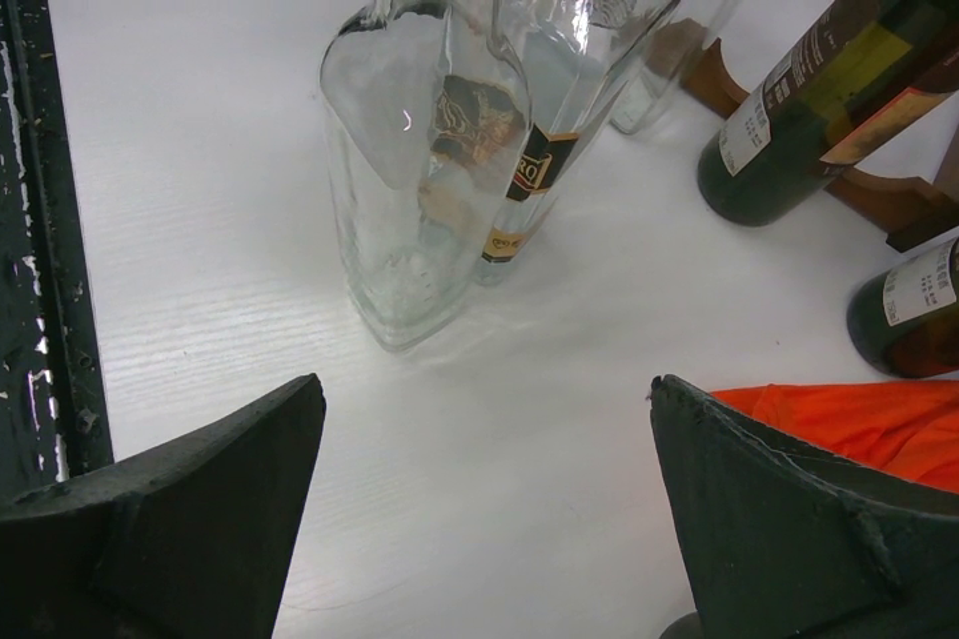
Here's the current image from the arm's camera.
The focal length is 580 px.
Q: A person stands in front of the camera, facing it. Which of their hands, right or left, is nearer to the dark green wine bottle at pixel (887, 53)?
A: Left
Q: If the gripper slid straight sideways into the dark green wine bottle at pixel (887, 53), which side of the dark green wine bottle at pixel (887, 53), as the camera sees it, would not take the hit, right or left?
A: Right
